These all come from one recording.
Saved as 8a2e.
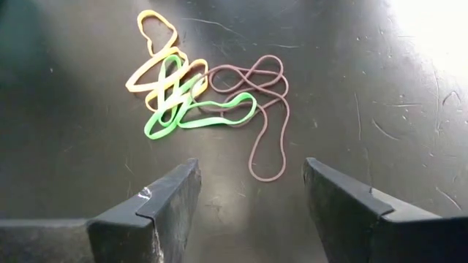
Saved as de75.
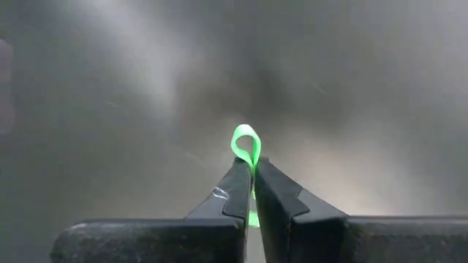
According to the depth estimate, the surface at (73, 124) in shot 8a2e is 251 mm from the camera.
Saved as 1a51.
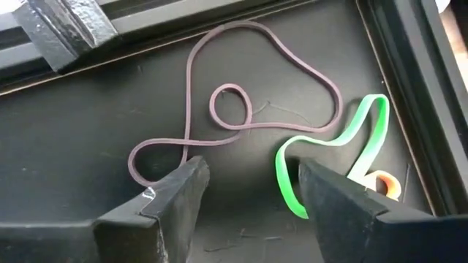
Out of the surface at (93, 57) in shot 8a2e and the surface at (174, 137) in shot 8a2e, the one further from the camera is the surface at (93, 57) in shot 8a2e.
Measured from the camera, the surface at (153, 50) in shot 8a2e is 270 mm away.
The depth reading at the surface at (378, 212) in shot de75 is 166 mm.
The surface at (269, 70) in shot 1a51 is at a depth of 116 mm.
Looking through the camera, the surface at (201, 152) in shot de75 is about 170 mm away.
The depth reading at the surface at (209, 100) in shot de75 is 160 mm.
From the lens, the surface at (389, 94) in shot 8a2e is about 206 mm away.
